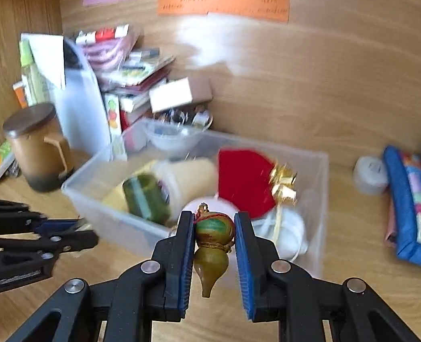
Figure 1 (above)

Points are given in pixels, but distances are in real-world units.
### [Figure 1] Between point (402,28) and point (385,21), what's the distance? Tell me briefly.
That's roughly 2.7 cm.

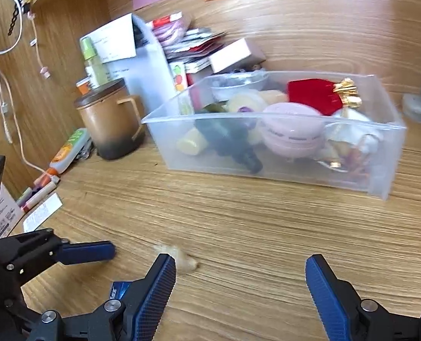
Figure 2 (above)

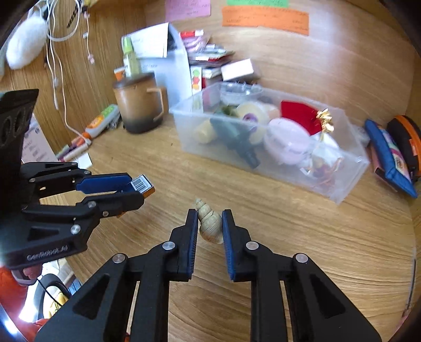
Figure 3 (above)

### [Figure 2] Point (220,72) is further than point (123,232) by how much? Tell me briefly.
15.8 cm farther.

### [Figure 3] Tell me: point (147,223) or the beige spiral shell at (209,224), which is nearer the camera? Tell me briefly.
The beige spiral shell at (209,224) is in front.

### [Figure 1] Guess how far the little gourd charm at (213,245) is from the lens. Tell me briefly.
I'd say 11.0 cm.

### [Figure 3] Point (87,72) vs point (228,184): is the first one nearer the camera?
no

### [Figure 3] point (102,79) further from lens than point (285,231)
yes

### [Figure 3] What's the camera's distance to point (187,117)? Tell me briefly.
It's 20.0 cm away.

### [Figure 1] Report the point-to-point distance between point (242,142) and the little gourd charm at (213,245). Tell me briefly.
Estimated: 20.2 cm.

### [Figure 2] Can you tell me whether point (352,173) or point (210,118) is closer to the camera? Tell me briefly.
Point (352,173), by the look of it.

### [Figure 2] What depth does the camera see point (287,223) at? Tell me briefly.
The depth is 18.5 cm.

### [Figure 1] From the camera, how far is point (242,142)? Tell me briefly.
Roughly 29.7 cm from the viewpoint.

